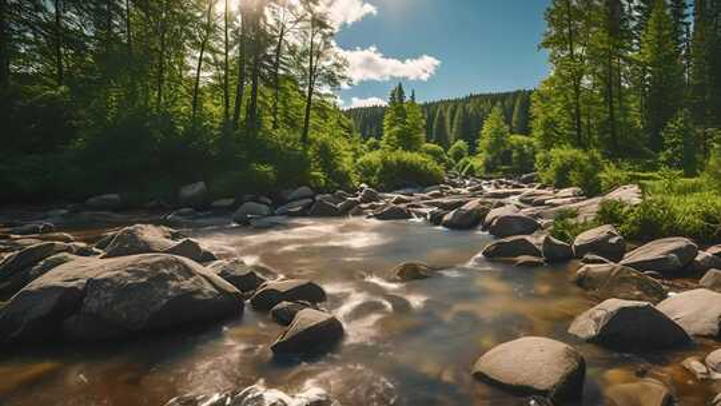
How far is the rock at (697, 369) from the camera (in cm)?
458.2
